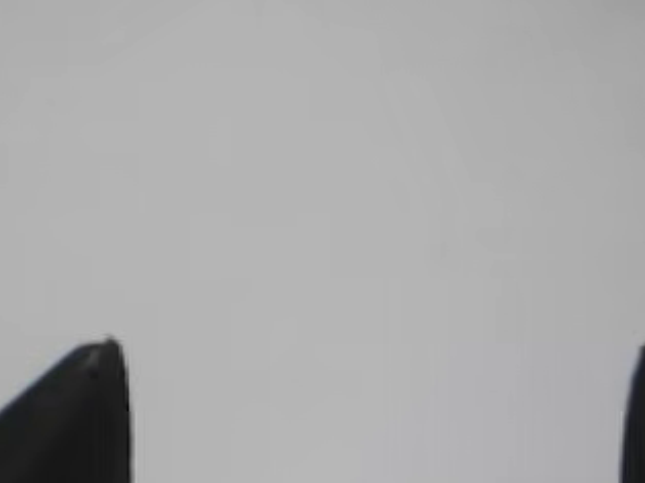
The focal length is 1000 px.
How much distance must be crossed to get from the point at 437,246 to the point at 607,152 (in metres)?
0.10

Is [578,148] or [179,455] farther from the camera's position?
[578,148]

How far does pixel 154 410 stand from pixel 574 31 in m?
0.30

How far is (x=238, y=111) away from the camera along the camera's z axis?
19.76 inches

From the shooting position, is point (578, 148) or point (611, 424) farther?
point (578, 148)

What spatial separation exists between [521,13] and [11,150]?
0.28 m

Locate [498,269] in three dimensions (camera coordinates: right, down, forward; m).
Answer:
(0.076, 0.012, 0.435)

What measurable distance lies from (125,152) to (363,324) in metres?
0.15

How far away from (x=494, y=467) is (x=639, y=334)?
8.7 centimetres

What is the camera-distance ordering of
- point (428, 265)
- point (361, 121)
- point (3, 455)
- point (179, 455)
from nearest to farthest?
point (3, 455) < point (179, 455) < point (428, 265) < point (361, 121)

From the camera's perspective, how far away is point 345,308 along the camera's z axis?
425 mm

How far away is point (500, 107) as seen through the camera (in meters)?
0.50

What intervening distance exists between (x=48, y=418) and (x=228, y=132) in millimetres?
400

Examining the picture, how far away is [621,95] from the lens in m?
0.50

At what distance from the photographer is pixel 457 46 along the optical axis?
52.8 cm

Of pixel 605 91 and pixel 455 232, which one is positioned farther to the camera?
pixel 605 91

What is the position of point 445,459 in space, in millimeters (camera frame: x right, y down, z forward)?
(46, 80, 381)

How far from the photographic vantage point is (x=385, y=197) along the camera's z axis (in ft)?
1.52

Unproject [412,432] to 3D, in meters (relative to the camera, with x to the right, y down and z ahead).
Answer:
(0.034, 0.072, 0.388)

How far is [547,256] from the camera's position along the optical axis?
1.438 feet

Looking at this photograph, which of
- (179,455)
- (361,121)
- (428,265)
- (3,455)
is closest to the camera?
(3,455)

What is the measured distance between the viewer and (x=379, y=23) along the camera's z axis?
54.1 cm

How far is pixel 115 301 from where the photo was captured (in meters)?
0.43
